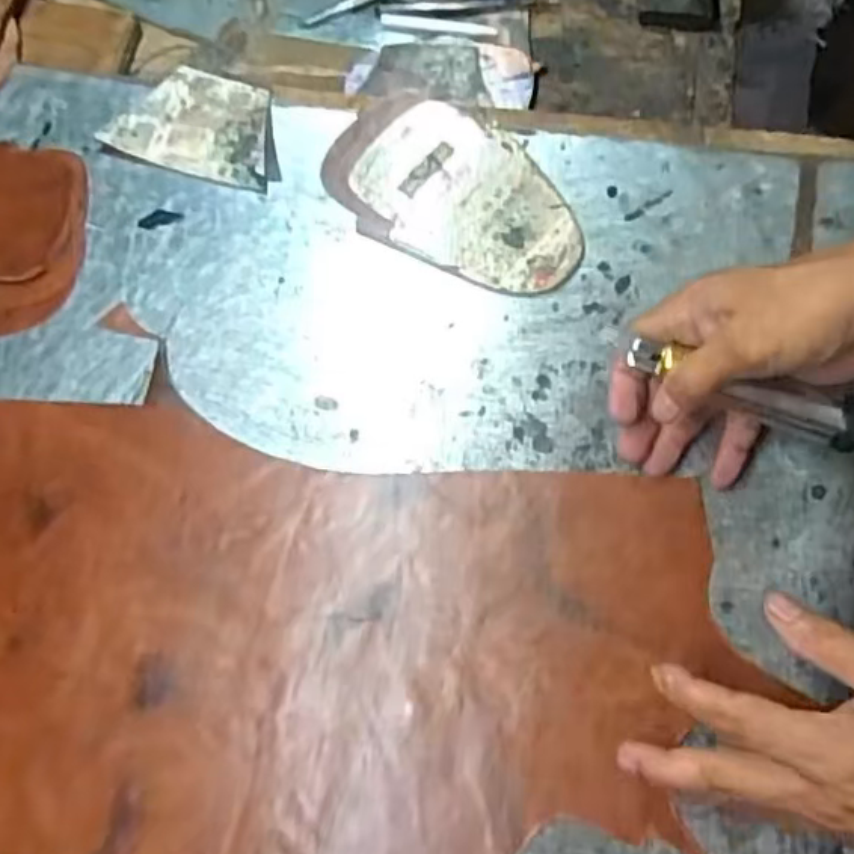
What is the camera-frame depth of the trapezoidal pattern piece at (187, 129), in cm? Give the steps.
Edges: (98, 132), (274, 180)
True span across the line of sight ≈ 12.1 cm
Span in pixels = sqrt((274 - 98)^2 + (180 - 132)^2) = 182 px
Focal length ≈ 870 px
Distance = focal length * true span / span in pixels = 870 * 12.1 / 182 = 57.8 cm
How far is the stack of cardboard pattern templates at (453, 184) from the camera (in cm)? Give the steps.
Edges: (329, 148), (581, 264)
True span across the line of sight ≈ 17.4 cm
Span in pixels = sqrt((581 - 329)^2 + (264 - 148)^2) = 277 px
Distance = focal length * true span / span in pixels = 870 * 17.4 / 277 = 54.6 cm
